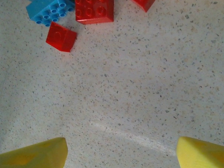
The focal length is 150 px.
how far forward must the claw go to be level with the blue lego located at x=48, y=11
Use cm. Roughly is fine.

16

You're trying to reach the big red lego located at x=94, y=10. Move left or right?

left

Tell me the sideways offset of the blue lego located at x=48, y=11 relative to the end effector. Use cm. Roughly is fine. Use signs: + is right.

-10

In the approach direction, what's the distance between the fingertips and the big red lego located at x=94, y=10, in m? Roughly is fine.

0.14

